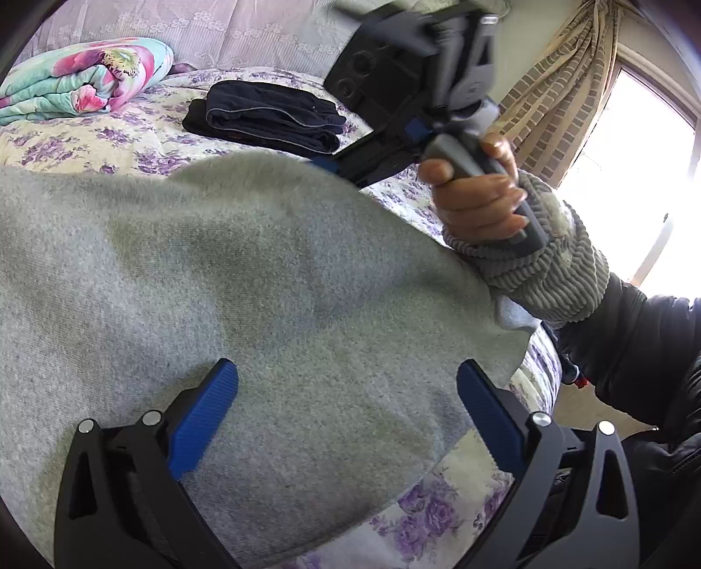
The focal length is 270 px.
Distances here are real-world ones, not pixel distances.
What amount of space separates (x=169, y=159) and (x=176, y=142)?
60 millimetres

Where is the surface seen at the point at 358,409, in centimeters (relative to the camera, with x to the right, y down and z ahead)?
(0.5, 5.0, 10.4)

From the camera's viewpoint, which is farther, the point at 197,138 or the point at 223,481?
the point at 197,138

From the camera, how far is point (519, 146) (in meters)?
0.702

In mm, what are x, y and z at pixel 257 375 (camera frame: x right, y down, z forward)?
(-36, 35, 101)

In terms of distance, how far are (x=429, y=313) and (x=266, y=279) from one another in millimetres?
91

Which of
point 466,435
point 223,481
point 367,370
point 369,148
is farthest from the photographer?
point 369,148

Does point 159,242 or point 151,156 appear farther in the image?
point 151,156

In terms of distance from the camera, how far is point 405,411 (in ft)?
0.352

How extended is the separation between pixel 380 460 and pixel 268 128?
0.435m

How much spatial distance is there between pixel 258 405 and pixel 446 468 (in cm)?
11.3

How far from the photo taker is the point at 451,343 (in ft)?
0.469

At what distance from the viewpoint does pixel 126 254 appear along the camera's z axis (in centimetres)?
8.7

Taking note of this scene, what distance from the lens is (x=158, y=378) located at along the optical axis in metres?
0.079

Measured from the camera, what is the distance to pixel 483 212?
15.2 cm

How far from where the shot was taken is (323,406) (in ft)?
0.331

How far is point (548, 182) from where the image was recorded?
688 mm
